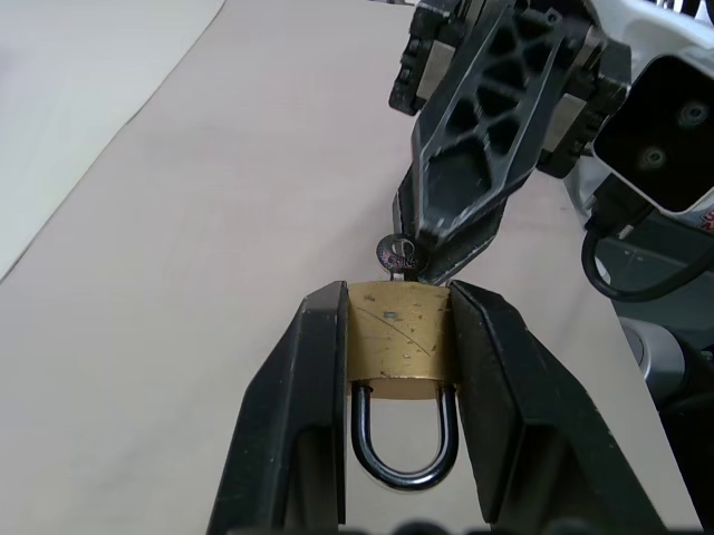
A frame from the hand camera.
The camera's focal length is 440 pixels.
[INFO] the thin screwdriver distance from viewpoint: Not in this picture
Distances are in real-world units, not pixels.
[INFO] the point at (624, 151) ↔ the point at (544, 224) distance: 18.9 cm
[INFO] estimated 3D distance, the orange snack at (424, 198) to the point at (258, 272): Orange snack not found
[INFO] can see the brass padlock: Yes
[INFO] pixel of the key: (398, 254)
